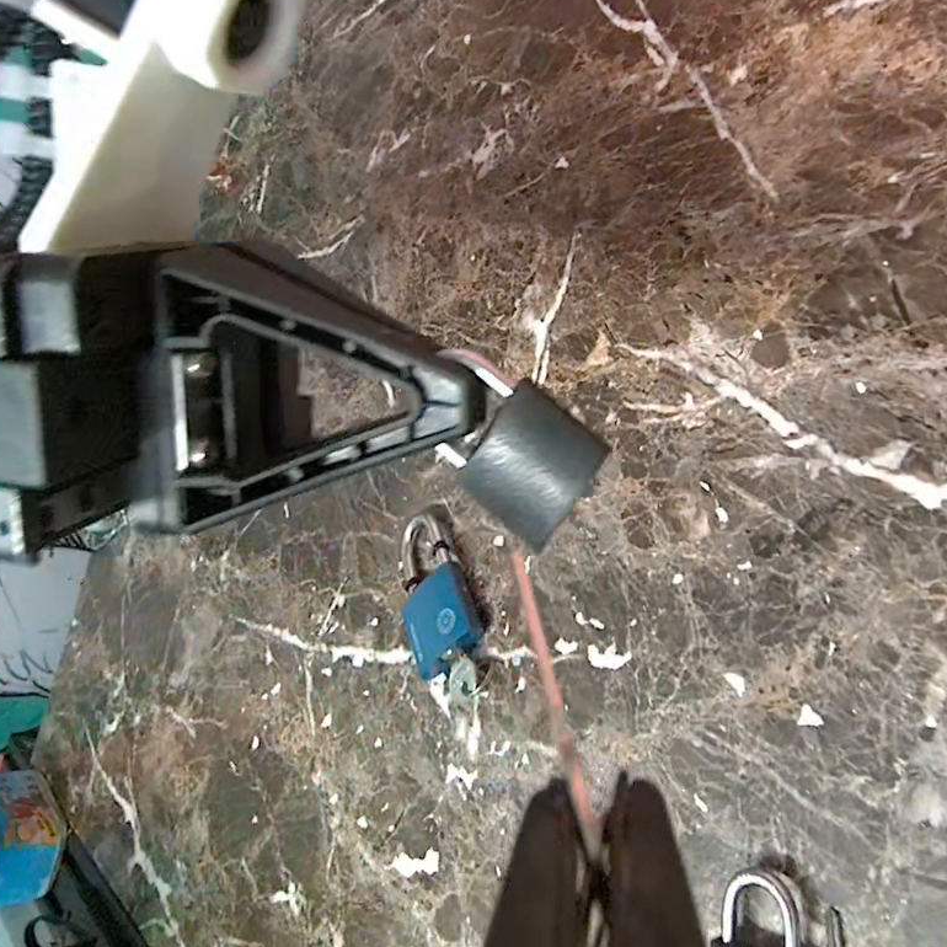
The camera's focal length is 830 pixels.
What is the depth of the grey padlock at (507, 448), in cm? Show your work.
Actual size: about 3.0 cm
Opposite edges: (470, 493), (551, 398)
Apparent size = sqrt((551 - 470)^2 + (493 - 398)^2) = 125 px
Depth = focal length * actual size / apparent size = 830 * 3.0 / 125 = 19.9 cm
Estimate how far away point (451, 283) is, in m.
0.451
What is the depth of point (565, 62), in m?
0.433
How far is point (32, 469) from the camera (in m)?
0.178
